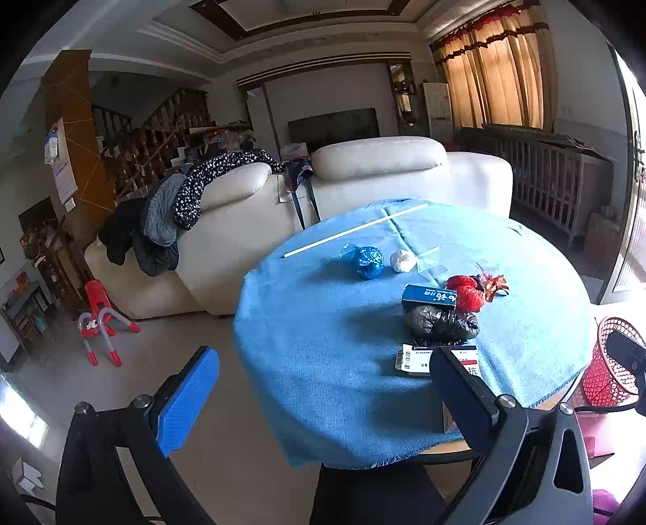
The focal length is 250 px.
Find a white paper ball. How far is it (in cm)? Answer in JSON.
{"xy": [402, 261], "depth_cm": 51.4}
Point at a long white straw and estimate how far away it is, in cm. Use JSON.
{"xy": [424, 204], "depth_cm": 85.6}
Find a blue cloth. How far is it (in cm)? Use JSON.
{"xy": [319, 332], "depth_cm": 42.9}
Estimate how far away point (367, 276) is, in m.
0.53
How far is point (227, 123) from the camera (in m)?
4.00
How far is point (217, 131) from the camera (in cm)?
278.3
